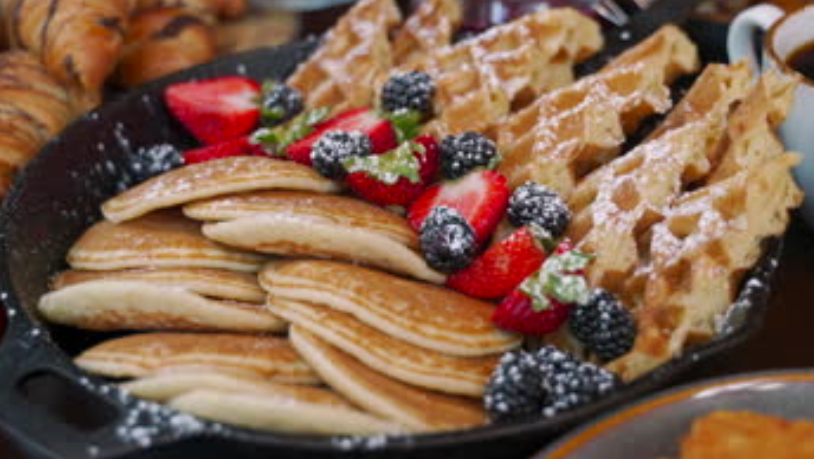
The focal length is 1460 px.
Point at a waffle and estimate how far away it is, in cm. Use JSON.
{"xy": [651, 178], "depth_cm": 53.2}
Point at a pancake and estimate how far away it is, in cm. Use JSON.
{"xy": [393, 306], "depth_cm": 49.4}
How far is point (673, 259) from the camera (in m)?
0.506
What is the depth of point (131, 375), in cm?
48.9
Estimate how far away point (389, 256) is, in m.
0.518
